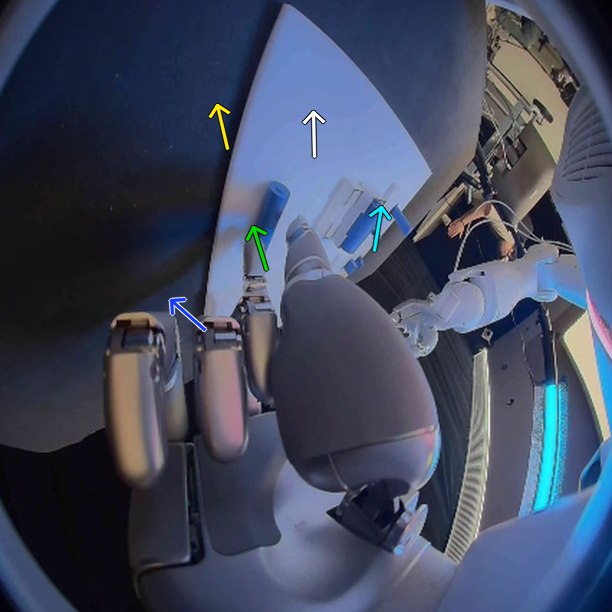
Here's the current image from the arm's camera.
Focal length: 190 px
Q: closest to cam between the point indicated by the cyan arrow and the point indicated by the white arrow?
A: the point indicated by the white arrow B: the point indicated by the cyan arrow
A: A
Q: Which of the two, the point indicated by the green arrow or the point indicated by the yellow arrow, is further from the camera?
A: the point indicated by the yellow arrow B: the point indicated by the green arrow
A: B
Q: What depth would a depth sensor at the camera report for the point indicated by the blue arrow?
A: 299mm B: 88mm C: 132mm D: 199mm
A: C
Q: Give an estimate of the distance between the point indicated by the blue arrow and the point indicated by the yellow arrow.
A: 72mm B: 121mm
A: B
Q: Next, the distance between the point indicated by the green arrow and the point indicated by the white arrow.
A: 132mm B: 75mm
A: B
